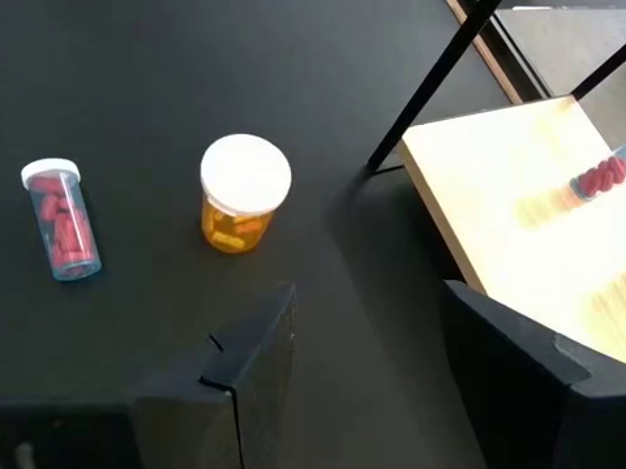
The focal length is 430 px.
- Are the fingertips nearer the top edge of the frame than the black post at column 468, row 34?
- No.
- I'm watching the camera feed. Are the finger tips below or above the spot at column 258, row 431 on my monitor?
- Above.
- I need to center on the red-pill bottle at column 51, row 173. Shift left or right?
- Left.
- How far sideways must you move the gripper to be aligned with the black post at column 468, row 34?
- 5.5 centimeters right.
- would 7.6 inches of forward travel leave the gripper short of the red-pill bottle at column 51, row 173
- No.
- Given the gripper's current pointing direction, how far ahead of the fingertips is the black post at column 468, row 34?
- 13.9 centimeters.
